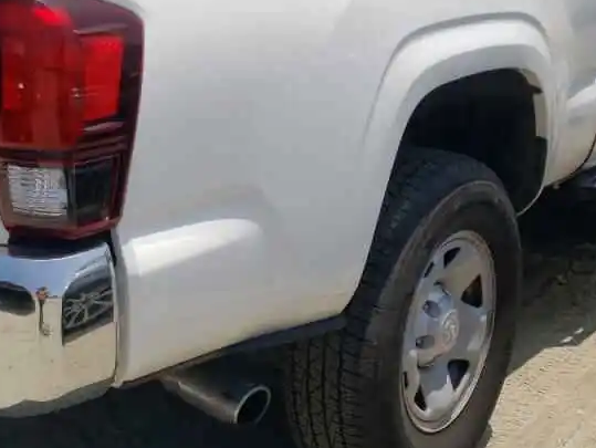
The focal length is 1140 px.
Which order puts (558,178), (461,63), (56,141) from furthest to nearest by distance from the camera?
(558,178) > (461,63) > (56,141)

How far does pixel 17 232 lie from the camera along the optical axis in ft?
6.82

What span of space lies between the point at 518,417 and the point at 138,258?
6.28 ft

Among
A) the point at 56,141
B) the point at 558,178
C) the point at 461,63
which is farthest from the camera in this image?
the point at 558,178

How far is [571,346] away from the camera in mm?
4216

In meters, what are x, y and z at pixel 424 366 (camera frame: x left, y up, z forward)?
(-0.33, -0.38, 3.14)

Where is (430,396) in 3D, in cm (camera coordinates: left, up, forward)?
(-35, -46, 316)

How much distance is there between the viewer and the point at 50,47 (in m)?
1.96

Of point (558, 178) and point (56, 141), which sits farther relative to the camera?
point (558, 178)

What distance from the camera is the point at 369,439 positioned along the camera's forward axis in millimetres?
2848

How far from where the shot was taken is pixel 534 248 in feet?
16.9

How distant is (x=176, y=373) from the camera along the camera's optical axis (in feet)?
8.00

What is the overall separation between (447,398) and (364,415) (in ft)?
1.56

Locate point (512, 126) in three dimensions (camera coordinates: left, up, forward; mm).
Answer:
(-628, 290, 3439)

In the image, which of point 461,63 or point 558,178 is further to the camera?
point 558,178

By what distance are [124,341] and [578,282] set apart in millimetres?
3013

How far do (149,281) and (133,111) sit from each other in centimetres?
33

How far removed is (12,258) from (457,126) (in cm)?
175

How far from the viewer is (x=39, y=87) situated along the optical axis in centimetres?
197

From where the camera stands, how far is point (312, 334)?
262cm

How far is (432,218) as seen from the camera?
2.88 metres

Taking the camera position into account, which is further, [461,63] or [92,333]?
[461,63]

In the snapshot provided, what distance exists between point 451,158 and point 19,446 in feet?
5.04
